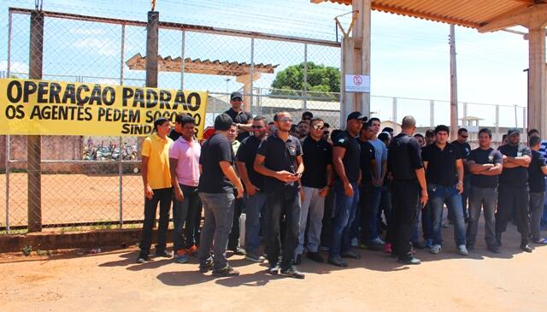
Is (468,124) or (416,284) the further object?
(468,124)

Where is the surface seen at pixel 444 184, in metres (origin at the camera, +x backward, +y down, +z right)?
(-6.86, 0.42, 2.55)

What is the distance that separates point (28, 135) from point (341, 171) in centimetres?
425

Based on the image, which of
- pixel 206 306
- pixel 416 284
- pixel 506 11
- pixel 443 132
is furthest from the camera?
pixel 506 11

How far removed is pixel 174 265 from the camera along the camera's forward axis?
231 inches

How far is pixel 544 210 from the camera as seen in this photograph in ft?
29.7

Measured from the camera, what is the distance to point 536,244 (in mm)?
7621

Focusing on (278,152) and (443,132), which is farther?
(443,132)

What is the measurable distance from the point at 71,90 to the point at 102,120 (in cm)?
57

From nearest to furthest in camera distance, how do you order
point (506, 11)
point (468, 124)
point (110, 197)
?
point (506, 11) → point (110, 197) → point (468, 124)

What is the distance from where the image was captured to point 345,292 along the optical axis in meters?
4.96

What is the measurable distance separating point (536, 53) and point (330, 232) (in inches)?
304

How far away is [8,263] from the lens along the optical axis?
5.89m

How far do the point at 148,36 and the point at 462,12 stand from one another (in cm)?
732

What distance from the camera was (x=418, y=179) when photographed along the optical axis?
20.6ft

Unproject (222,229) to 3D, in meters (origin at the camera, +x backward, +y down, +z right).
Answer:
(-5.45, 0.87, -0.60)

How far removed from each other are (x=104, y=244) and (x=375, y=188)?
4.11 m

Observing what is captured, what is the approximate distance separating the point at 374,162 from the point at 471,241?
1997mm

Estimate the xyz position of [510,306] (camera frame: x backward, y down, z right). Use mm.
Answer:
(-4684, 1536, 2422)

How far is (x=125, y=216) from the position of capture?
9469mm

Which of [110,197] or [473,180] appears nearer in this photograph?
[473,180]

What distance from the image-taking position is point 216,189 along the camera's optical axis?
5.37 m

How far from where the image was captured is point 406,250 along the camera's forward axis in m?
6.21
